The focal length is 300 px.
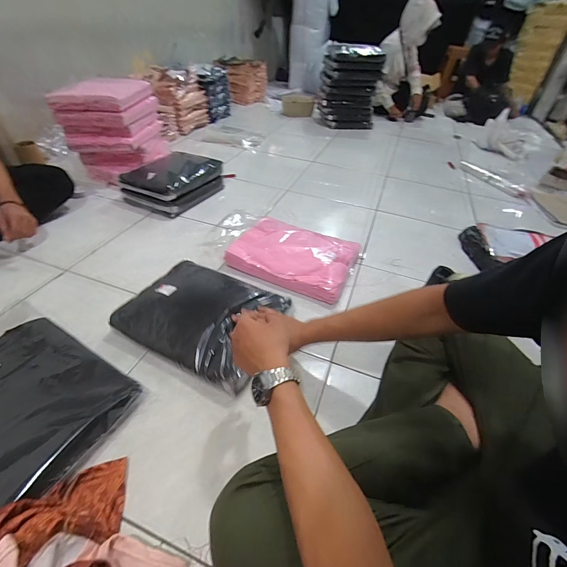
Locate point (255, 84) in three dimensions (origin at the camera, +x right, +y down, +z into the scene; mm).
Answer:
(-227, -1611, 2411)

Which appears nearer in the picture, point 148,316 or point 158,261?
point 148,316

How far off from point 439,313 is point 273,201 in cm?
91.5

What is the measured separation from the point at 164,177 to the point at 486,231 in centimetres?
117.9

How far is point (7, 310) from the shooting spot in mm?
727

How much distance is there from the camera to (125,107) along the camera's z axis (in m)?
1.152

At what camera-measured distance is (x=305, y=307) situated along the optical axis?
81.2 centimetres

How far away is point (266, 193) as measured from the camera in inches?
49.92

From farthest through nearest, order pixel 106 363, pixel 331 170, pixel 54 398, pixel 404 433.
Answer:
pixel 331 170 > pixel 106 363 > pixel 54 398 > pixel 404 433

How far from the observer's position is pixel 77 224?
1025 mm

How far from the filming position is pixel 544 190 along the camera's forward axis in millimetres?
1401

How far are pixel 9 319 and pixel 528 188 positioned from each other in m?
1.990

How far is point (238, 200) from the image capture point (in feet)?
4.056

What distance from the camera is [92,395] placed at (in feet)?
1.758

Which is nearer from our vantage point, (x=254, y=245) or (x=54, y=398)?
(x=54, y=398)

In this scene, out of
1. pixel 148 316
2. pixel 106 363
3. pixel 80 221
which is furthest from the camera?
pixel 80 221

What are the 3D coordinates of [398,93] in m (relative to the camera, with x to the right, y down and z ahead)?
(0.856, -1.413, 2.218)

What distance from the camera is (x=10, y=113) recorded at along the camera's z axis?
120.8 cm

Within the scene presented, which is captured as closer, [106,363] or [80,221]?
[106,363]

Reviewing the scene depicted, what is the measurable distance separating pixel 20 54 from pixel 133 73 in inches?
20.05

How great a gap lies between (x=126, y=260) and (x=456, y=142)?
202.2 centimetres

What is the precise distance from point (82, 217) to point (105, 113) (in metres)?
0.404

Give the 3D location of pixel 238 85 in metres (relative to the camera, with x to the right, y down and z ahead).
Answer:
(-0.344, -1.493, 2.254)
